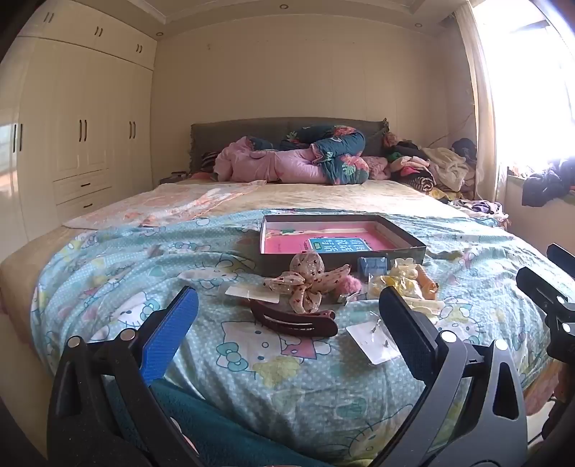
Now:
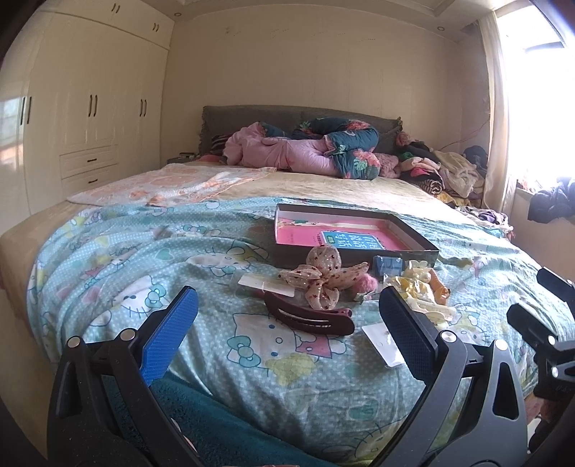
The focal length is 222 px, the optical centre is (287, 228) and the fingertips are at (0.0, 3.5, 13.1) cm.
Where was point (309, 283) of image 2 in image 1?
[293, 289]
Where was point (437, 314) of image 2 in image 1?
[424, 309]
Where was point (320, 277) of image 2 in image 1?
[304, 282]
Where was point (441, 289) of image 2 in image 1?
[429, 284]
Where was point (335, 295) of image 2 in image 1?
[317, 299]
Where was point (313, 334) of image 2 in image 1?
[298, 337]
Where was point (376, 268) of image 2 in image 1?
[361, 269]
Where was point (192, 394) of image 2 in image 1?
[183, 398]
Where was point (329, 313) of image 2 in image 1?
[311, 316]
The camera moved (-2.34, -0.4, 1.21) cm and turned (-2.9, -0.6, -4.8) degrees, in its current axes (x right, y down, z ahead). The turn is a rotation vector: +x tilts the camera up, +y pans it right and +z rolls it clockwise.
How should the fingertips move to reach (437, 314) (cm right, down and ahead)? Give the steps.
Match in image 1: (424, 309)
Lens distortion: too large to triangulate
Estimated depth: about 20.9 cm
Right of the camera: about 18.3 cm
Down from the camera: about 10.4 cm
Offset = (right, down, depth) - fingertips = (18.3, 10.4, 20.9) - (0.0, 3.5, 13.1) = (18.3, 6.9, 7.8) cm
Would the fingertips close on that exact spot? no
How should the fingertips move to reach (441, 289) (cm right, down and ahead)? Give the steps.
Match in image 1: (429, 284)
Lens distortion: too large to triangulate
Estimated depth: about 25.9 cm
Right of the camera: about 22.7 cm
Down from the camera: about 8.9 cm
Offset = (right, down, depth) - fingertips = (22.7, 8.9, 25.9) - (0.0, 3.5, 13.1) = (22.7, 5.4, 12.8) cm
Would the fingertips close on that exact spot? no
